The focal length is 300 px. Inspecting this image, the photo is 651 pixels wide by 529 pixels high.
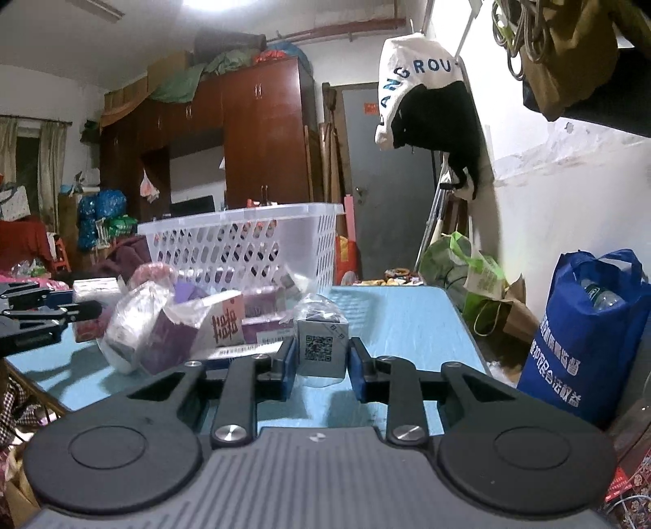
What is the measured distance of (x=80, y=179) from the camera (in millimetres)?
2808

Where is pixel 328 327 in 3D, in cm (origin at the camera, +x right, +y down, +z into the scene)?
(0.3, 2.4, 12.6)

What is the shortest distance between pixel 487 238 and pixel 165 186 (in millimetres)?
3508

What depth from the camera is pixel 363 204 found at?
2.75 metres

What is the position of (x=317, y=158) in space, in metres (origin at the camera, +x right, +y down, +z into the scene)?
(-0.032, -1.053, 2.698)

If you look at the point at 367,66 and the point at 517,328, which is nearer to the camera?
the point at 517,328

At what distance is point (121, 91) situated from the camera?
2.69m

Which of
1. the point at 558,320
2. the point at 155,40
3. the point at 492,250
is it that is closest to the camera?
the point at 558,320

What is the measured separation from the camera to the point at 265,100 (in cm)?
241.1

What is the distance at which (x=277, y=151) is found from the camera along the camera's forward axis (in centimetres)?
248.6

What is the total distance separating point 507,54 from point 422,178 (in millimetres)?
2421

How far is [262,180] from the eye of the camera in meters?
2.57

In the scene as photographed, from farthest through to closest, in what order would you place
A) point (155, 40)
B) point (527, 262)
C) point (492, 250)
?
point (155, 40) → point (492, 250) → point (527, 262)

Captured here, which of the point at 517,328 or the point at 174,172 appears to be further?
the point at 174,172

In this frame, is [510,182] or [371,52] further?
[371,52]

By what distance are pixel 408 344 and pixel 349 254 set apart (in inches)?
97.17

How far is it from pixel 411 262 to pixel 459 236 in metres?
2.04

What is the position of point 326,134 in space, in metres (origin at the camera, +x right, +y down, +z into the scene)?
(0.047, -1.355, 2.791)

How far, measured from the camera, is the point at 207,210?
120.06 inches

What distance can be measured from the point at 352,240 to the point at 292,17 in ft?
8.55

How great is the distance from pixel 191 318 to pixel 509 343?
78.8cm

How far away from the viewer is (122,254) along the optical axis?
109.0 centimetres

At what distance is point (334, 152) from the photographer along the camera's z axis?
9.203 ft
